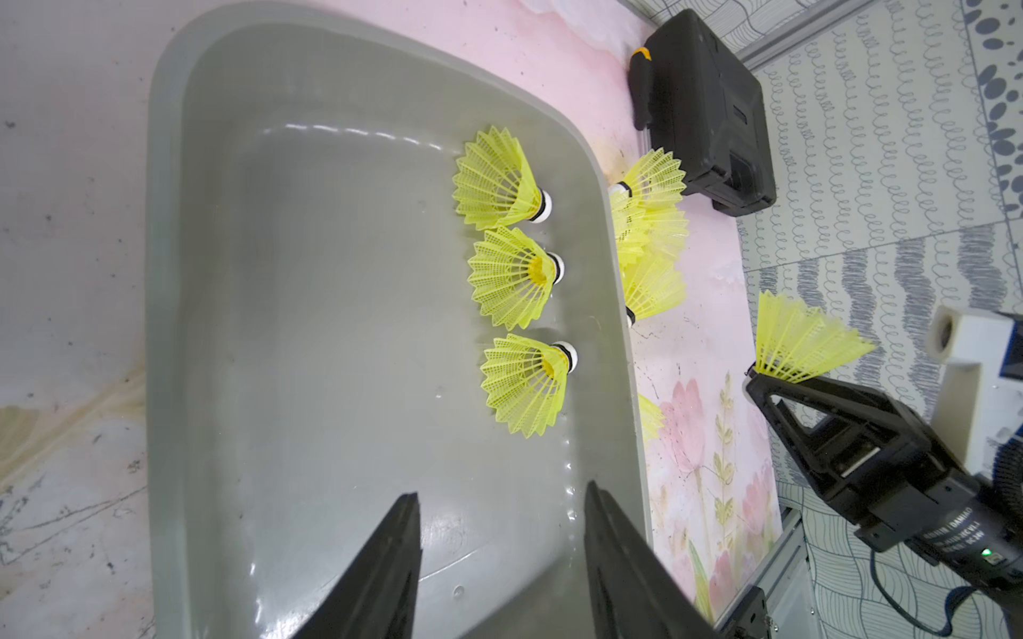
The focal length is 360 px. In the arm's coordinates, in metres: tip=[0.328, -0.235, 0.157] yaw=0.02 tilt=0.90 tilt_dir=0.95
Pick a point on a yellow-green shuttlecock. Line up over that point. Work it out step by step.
Yellow-green shuttlecock: pixel (498, 196)
Where the gripper would land: (357, 452)
Gap right in the image ≈ 0.077 m
Gap up in the image ≈ 0.158 m
Image right, in the arm's axes = (cos(yaw), sin(yaw)) = (cos(0.02), sin(0.02)) = (1.000, 0.020)
Image up, in the arm's axes = (-sin(yaw), cos(yaw)) = (-0.020, 1.000)
Move = gap right * image right + gap up * image up = 0.077 * (1.000, 0.020) + 0.158 * (-0.020, 1.000) = (0.074, 0.160) m
New position = tip + move = (0.328, -0.235) + (0.074, 0.160) = (0.402, -0.075) m
Length of the move = sqrt(0.074^2 + 0.160^2) = 0.176 m
Lined up to begin with (within 0.02 m)? 0.176 >= 0.02, so no
